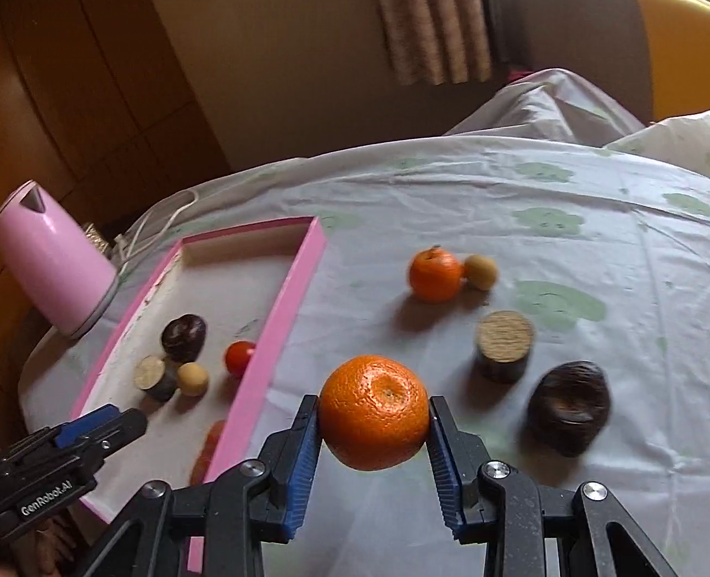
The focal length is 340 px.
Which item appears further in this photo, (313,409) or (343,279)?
(343,279)

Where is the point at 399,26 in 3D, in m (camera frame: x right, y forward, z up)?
(0.118, 0.783, 0.793)

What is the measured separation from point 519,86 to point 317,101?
922mm

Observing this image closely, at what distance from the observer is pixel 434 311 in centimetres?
23.0

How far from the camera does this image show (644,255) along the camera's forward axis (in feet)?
0.660

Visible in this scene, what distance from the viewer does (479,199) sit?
1.000 ft

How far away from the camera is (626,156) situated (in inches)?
11.97

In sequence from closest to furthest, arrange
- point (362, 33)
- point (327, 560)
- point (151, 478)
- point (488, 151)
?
point (327, 560)
point (151, 478)
point (488, 151)
point (362, 33)

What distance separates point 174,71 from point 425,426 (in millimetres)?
1842

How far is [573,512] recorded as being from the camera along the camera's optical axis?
5.6 centimetres

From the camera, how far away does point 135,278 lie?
0.421 metres

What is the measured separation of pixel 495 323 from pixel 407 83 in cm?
101.5

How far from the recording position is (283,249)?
0.327 meters

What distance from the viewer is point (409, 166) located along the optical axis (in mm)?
382

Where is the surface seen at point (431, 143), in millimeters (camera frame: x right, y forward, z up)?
(95, 397, 188)

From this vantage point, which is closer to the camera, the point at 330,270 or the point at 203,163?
the point at 330,270

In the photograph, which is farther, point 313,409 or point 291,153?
point 291,153

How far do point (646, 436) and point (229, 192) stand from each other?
53.1 cm

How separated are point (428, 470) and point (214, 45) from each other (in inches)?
67.67

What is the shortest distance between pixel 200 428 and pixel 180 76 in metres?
1.762

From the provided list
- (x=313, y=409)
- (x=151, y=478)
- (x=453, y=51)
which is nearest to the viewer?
(x=313, y=409)

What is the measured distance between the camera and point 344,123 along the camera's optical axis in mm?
1275

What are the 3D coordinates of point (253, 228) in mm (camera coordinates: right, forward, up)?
(-103, 333, 63)
